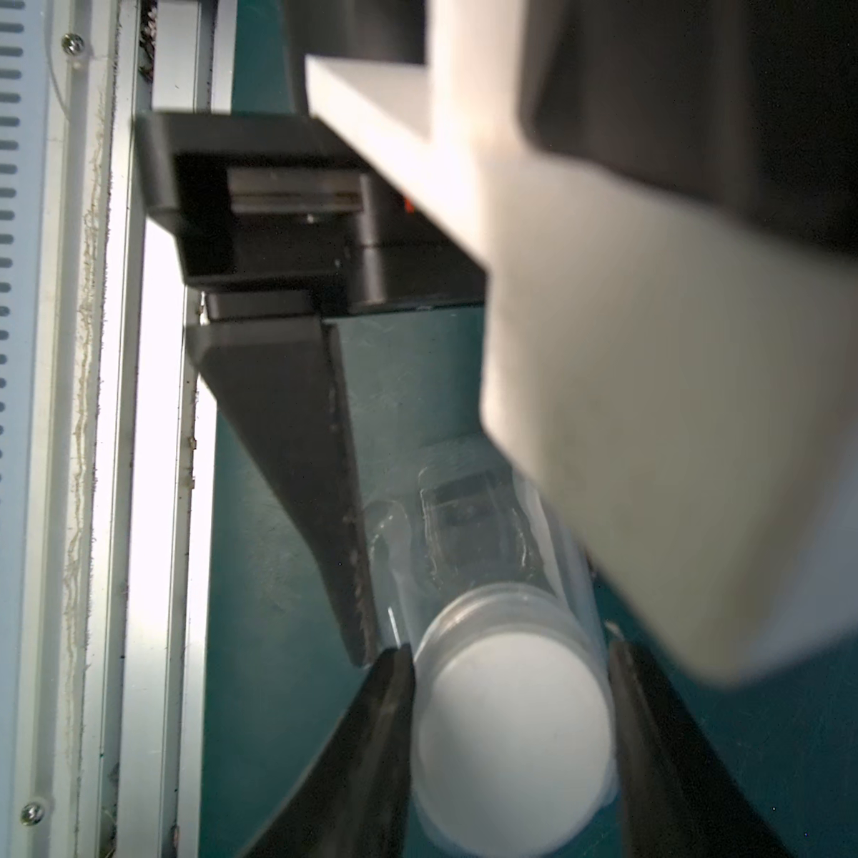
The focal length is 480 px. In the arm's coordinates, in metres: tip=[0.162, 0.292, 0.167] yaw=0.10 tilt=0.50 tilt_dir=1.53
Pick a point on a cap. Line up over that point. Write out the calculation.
Cap: at (515, 743)
Going straight down, the gripper lands at: (499, 675)
Error right in the picture ≈ 0.001 m
Error up in the picture ≈ -0.006 m
Picture right, in the arm's axes = (cos(yaw), sin(yaw)) = (cos(0.10), sin(0.10)) = (0.995, 0.100)
Picture up, in the arm's axes = (-sin(yaw), cos(yaw)) = (-0.100, 0.995)
Move = error right × picture right + error up × picture up = 0.001 × (0.995, 0.100) + (-0.006) × (-0.100, 0.995) = (0.002, -0.006) m
New position = tip + move = (0.162, 0.292) + (0.002, -0.006) = (0.164, 0.286) m
Length of the move = √(0.002² + (-0.006)²) = 0.006 m
Lined up to begin with (within 0.02 m)? 0.006 < 0.02, so yes
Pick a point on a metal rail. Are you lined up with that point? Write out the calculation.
Metal rail: at (157, 446)
Going straight down, the gripper lands at: (499, 675)
Error right in the picture ≈ -0.164 m
Error up in the picture ≈ 0.031 m
Picture right, in the arm's axes = (cos(yaw), sin(yaw)) = (cos(0.10), sin(0.10)) = (0.995, 0.100)
Picture up, in the arm's axes = (-sin(yaw), cos(yaw)) = (-0.100, 0.995)
Move = error right × picture right + error up × picture up = -0.164 × (0.995, 0.100) + 0.031 × (-0.100, 0.995) = (-0.166, 0.014) m
New position = tip + move = (0.162, 0.292) + (-0.166, 0.014) = (-0.004, 0.306) m
Length of the move = √((-0.166)² + 0.014²) = 0.167 m
Lined up (within 0.02 m)? 0.167 ≥ 0.02, so no
